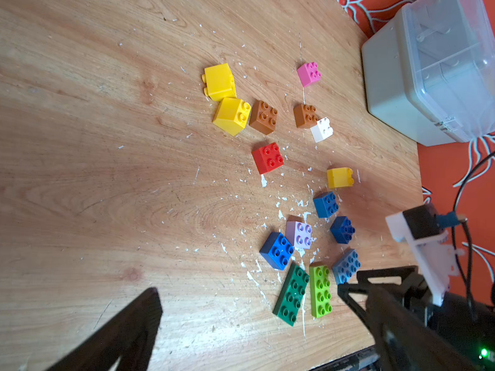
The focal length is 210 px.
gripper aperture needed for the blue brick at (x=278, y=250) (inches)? 1.5
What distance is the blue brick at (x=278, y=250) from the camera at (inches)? 10.2
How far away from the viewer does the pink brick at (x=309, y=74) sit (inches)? 14.2
